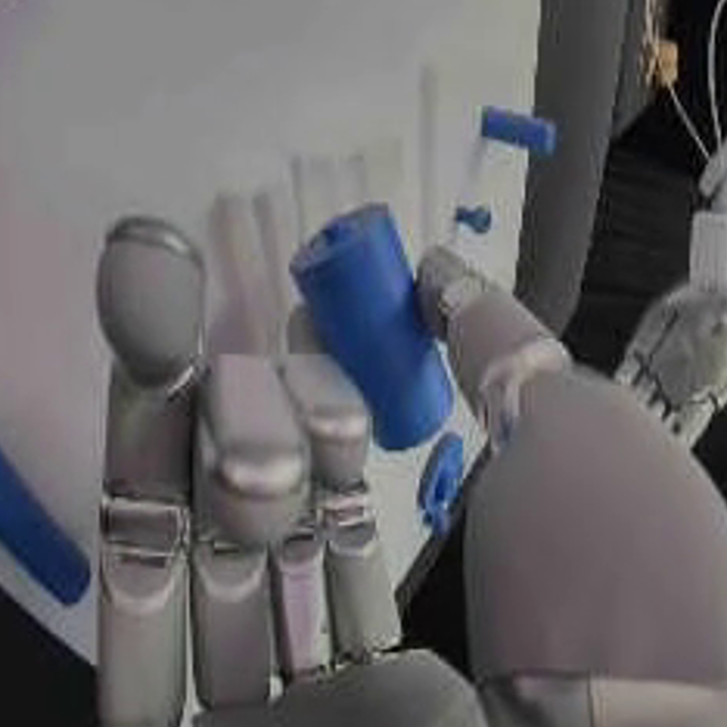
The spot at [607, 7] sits 39 centimeters from the camera.
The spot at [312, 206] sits 16 centimeters from the camera.
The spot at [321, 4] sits 13 centimeters from the camera.
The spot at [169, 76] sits 10 centimeters from the camera.
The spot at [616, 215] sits 171 centimeters from the camera.
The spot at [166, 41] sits 10 centimeters from the camera.
